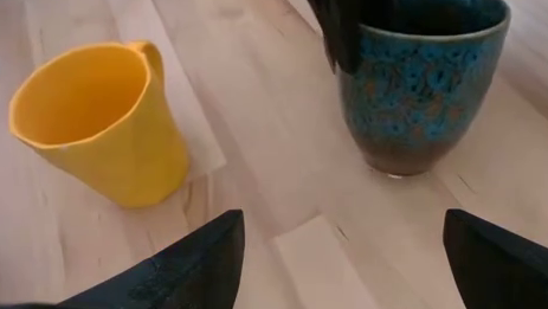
> Tell me how far into the scene pixel x=333, y=43 sits, measured from the camera. Reply in plain English.
Somewhere near 207mm.
> Is the dark mug @ x=417, y=73 nearer to the point the photo was taken from than pixel x=210, y=277? (yes/no)
no
> What's the range from the camera to pixel x=379, y=214? Reply in plain English.
276mm, roughly.
> Any idea how far pixel x=78, y=83 is from the dark mug @ x=417, y=73? Reply in plain English.
Roughly 236mm in a straight line.
> distance pixel x=210, y=277 and pixel x=516, y=38
Reply in plain English.
Roughly 398mm.
> Which of these is closer to the viewer: pixel x=516, y=38 or pixel x=398, y=198? Reply in plain English.
The closer one is pixel x=398, y=198.
> Looking at this photo, what's the depth of pixel x=18, y=264? Reply in plain English.
Somewhere near 302mm.
> Is pixel x=78, y=83 more than 670mm from where the picture was taken? (yes/no)
no
